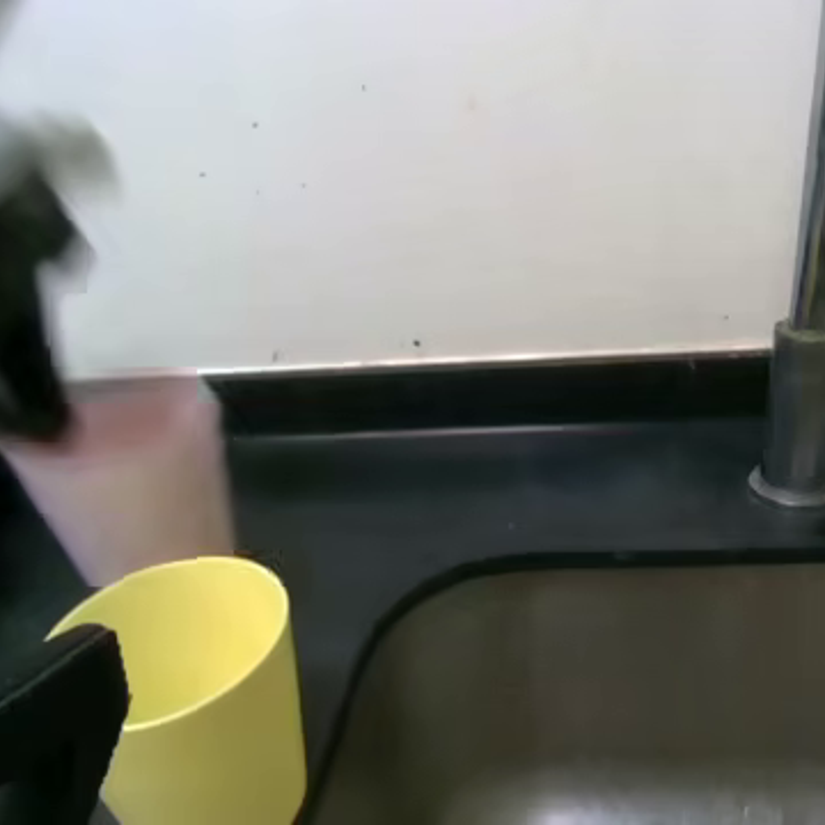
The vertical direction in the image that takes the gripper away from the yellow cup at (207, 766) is up.
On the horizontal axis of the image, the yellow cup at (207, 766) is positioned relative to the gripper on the left.
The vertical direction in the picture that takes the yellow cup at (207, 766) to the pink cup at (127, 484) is up.
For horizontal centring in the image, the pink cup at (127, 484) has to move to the right.
